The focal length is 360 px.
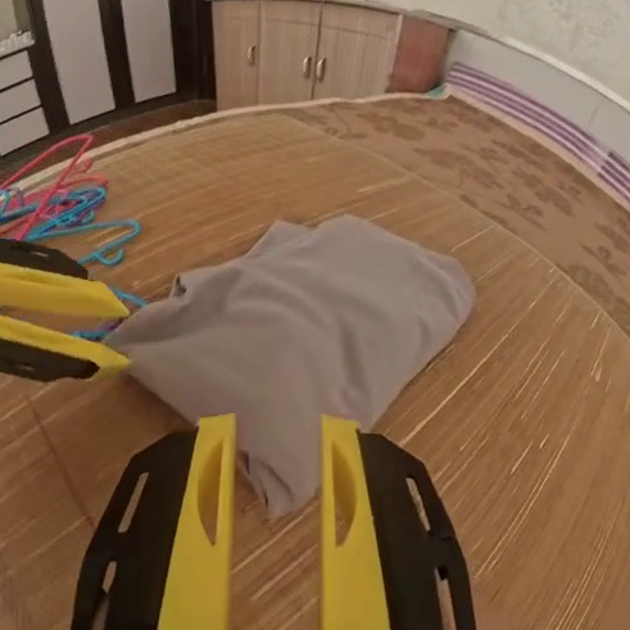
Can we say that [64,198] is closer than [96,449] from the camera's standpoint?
No

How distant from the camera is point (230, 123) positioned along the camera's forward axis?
2.645 feet

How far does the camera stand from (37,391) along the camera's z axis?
10.92 inches

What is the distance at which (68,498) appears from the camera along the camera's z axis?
0.215 meters

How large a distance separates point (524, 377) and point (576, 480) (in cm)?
13.1

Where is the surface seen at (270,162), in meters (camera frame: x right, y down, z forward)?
(-0.075, -0.286, 0.661)

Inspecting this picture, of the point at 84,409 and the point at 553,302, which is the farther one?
the point at 553,302

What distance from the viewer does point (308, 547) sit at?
227 millimetres

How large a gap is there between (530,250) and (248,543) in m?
0.650

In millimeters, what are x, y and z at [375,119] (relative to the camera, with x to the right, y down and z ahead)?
(178, -559, 988)

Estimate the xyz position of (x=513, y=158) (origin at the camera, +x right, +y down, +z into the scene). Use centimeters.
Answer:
(60.0, -50.6, 100.8)

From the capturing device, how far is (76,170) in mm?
601

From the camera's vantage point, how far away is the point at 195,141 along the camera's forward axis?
0.711 metres

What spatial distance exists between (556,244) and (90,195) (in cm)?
83.4

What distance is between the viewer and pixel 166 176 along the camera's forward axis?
58.8cm

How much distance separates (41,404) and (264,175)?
0.501 meters

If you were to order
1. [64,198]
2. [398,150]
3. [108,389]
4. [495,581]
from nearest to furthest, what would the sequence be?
[495,581] < [108,389] < [64,198] < [398,150]

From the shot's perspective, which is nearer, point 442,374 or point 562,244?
point 442,374

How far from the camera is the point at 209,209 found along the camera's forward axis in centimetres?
51.9

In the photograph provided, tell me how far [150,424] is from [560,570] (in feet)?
1.332

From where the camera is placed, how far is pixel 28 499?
20.6 cm

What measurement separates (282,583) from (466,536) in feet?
0.528

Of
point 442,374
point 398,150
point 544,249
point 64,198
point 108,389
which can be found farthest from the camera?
point 398,150
